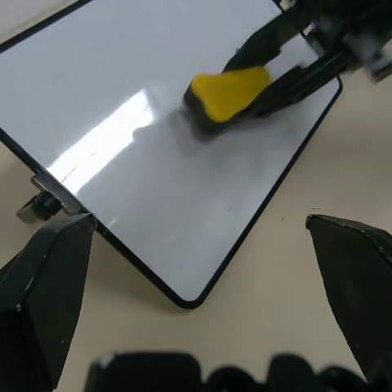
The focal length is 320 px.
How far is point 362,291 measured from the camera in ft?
0.254

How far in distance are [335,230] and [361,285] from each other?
0.017m

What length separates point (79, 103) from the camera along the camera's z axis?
187 millimetres

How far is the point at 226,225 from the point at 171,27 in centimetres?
15.0

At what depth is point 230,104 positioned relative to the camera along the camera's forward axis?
0.209 meters

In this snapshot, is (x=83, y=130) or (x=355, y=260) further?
(x=83, y=130)

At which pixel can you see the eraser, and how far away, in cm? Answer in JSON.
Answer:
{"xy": [230, 91], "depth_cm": 21.3}

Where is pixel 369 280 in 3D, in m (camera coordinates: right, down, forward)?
(0.040, 0.019, 0.075)

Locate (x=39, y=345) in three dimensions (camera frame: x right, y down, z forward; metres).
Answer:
(-0.031, 0.030, 0.061)

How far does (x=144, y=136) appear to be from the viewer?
0.670ft

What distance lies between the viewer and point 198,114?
0.688 feet

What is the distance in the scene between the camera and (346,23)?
0.198m

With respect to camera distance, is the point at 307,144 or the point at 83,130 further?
the point at 307,144

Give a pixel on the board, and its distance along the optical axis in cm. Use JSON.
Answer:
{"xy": [103, 154], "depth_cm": 18.8}

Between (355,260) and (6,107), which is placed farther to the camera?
(6,107)

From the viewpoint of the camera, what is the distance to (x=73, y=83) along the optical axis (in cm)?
18.7

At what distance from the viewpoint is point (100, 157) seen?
0.186 meters

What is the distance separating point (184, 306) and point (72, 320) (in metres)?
0.126

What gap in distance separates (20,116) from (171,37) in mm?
125
